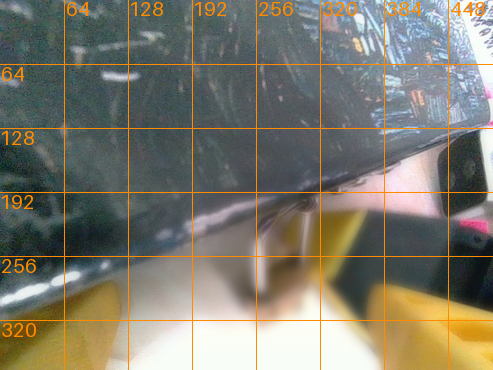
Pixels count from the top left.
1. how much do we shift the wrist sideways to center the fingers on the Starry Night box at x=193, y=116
Best guess: 0.3 in to the left.
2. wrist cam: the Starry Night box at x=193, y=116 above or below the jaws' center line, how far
Jog 2.4 in up.
